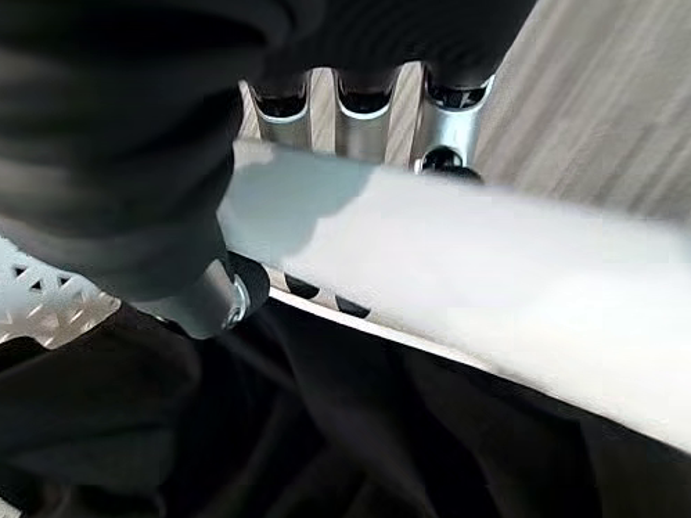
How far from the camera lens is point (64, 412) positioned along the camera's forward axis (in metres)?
0.15

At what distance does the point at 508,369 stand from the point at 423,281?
0.071ft

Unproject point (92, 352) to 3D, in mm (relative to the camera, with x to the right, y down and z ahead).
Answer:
(-100, 37, 165)

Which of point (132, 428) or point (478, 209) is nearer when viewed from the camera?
point (478, 209)

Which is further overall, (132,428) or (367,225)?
(132,428)

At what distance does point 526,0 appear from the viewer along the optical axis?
71 mm

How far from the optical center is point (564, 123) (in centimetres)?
69.8

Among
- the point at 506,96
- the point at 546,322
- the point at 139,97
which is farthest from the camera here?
the point at 506,96

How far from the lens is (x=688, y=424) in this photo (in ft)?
0.21

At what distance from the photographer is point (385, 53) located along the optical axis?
0.242ft

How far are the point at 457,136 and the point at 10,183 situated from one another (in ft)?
0.31

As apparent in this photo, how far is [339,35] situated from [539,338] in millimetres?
55

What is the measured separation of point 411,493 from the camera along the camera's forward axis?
0.449 feet

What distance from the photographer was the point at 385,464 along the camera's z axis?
14.0 cm

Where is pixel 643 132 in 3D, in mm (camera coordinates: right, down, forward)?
(384, -161, 617)

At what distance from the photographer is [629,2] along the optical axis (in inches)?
26.42

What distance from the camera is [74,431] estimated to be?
151mm

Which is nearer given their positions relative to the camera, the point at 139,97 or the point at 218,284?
the point at 139,97

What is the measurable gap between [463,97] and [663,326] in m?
0.06

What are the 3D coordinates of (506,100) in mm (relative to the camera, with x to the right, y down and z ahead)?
(262, -257, 775)

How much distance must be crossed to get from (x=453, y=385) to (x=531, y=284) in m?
0.09

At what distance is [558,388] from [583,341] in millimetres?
11

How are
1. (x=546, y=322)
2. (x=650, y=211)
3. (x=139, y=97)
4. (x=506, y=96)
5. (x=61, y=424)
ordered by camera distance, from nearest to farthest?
(x=139, y=97) → (x=546, y=322) → (x=61, y=424) → (x=650, y=211) → (x=506, y=96)
